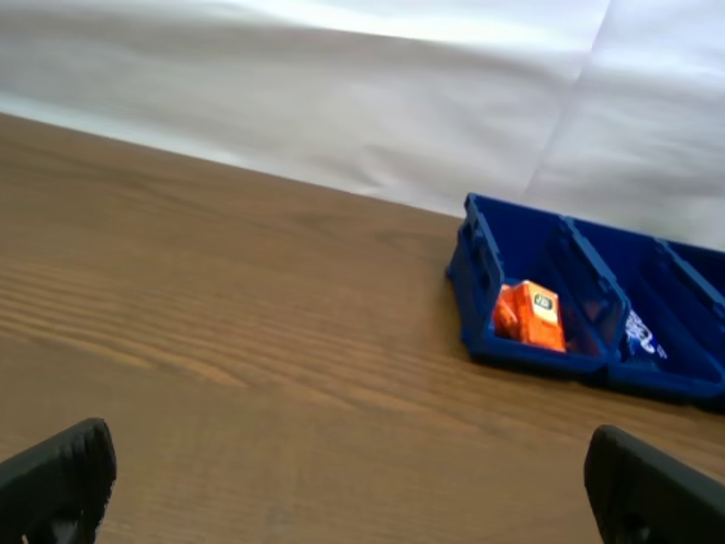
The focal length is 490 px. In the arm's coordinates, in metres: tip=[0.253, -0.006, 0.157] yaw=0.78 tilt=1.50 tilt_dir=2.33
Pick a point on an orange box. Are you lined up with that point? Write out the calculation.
Orange box: pixel (526, 318)
Where the gripper would land if lowered vertically: below the image
Gap right in the image ~ 0.161 m
Gap up in the image ~ 0.255 m
Image right, in the arm's axes = (cos(yaw), sin(yaw)) = (cos(0.78), sin(0.78)) = (0.711, 0.703)
Image up, in the arm's axes = (-sin(yaw), cos(yaw)) = (-0.703, 0.711)
Move = gap right * image right + gap up * image up = 0.161 * (0.711, 0.703) + 0.255 * (-0.703, 0.711) = (-0.065, 0.294) m
New position = tip + move = (0.253, -0.006) + (-0.065, 0.294) = (0.188, 0.288) m
Distance to move = sqrt((-0.065)**2 + 0.294**2) = 0.301 m
Lined up (within 0.02 m)? 0.301 >= 0.02, so no
